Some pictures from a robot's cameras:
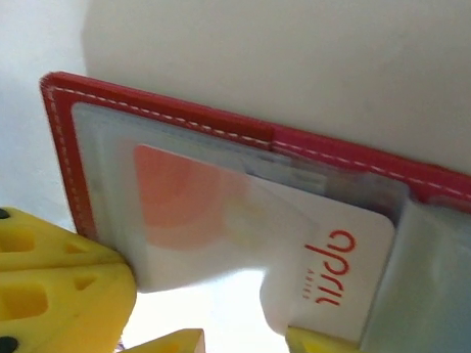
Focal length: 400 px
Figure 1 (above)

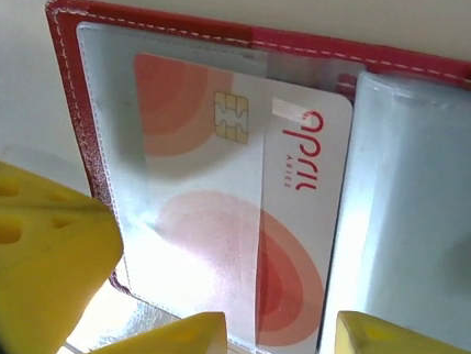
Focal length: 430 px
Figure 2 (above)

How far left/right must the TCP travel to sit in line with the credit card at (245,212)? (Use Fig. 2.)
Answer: Left: 0.9 cm.
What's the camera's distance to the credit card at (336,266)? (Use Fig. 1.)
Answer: 7.7 cm.
